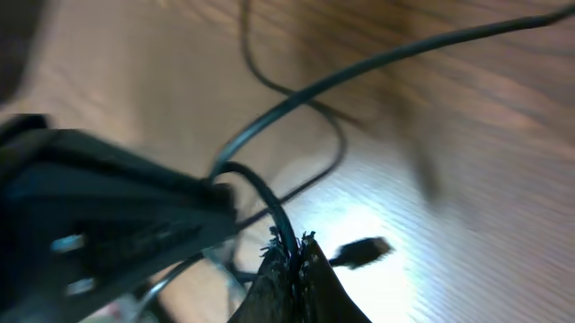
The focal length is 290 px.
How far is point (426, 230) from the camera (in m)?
0.215
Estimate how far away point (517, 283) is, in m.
0.186
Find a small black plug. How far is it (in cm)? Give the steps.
Pixel: (364, 254)
Edges: (356, 241), (365, 265)
Size in the image = sqrt((365 - 356)**2 + (265 - 241)**2) = 26 px
Physical size ~ 2.1 cm
Depth = focal length * physical size / size in the image = 290 * 2.1 / 26 = 23.4 cm
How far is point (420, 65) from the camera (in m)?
0.213
